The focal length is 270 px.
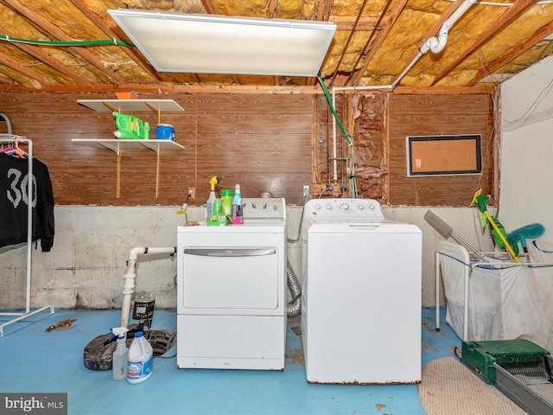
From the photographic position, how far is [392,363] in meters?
1.67

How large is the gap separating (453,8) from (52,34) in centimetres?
282

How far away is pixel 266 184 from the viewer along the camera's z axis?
287 centimetres

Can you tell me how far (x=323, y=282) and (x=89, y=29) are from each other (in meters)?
2.49

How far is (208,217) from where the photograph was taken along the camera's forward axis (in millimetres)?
2055

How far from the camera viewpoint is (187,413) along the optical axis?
1.48 meters

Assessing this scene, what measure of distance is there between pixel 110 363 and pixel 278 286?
1.26 metres

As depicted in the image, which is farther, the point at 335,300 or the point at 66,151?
the point at 66,151

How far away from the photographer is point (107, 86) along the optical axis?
2.86 metres

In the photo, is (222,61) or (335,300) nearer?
(335,300)

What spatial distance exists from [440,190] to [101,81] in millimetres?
3793

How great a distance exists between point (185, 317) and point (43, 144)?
2539 mm

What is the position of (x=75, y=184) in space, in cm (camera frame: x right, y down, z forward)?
(-213, -24, 286)

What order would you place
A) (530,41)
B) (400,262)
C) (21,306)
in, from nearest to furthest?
(400,262) < (530,41) < (21,306)

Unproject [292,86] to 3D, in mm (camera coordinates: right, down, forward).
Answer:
(170, -1294, 2869)

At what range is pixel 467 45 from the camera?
86.0 inches

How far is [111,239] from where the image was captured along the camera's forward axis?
2844 mm

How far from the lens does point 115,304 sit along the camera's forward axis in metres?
2.84

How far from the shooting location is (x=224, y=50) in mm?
2025

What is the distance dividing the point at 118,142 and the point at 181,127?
631 millimetres

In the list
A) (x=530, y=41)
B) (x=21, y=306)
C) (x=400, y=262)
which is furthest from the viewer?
(x=21, y=306)

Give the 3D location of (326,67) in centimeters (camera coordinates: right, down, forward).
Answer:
(47, -133, 256)

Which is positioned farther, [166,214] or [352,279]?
[166,214]
